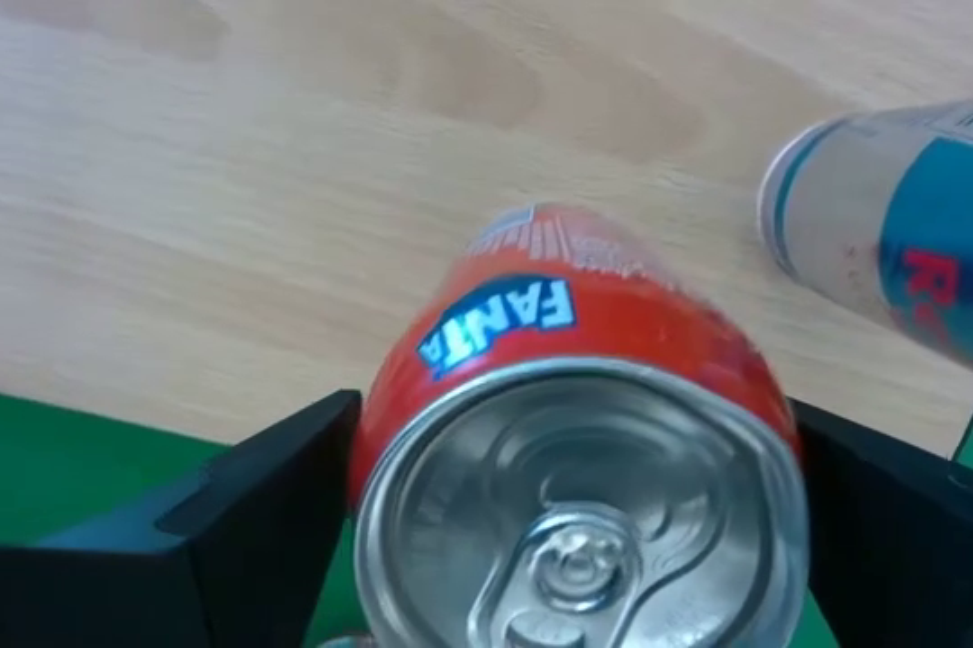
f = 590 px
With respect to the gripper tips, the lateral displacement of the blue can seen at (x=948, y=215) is 6.2 cm right.
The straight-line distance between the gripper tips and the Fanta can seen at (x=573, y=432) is 4.0 cm.
